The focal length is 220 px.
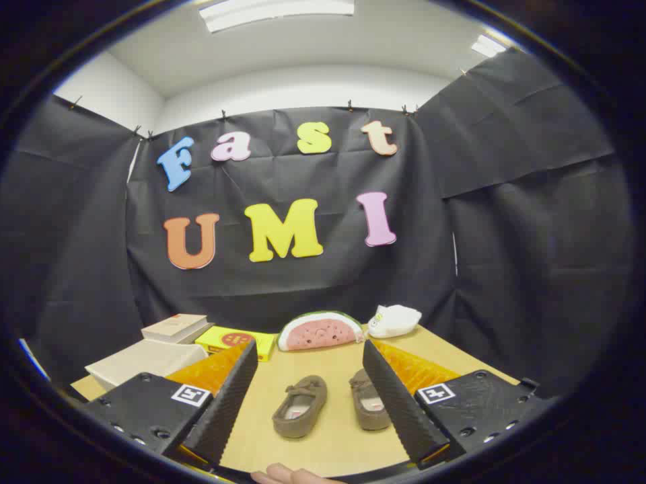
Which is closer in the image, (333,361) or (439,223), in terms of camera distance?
(333,361)

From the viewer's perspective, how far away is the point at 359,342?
710mm

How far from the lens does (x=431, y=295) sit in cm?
101.4

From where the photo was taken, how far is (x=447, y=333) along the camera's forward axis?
3.211 feet

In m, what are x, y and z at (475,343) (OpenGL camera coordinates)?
(0.802, -0.596, -0.789)

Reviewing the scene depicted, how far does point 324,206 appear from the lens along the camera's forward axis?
3.484 feet

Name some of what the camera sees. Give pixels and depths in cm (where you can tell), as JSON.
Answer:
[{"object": "wooden table", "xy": [344, 444]}, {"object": "white pouch", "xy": [394, 320], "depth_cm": 68.5}, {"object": "watermelon-slice plush", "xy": [320, 331], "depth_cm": 67.3}, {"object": "yellow box", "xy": [236, 341]}, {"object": "book", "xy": [175, 327], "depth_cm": 61.0}, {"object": "beige storage box", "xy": [142, 361]}]

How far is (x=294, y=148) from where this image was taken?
3.584 feet

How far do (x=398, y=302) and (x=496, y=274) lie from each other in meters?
0.536

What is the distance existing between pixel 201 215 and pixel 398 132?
1.292 metres

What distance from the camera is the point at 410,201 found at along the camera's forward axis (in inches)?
42.82

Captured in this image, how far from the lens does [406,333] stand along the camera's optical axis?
670 millimetres

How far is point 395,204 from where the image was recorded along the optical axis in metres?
1.066

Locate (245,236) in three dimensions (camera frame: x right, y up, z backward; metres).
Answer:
(-0.377, 0.030, -1.020)

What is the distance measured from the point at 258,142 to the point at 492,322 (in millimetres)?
1649

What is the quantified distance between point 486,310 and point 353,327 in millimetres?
692

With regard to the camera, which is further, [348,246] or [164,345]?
[348,246]

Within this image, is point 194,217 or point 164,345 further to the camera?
point 194,217
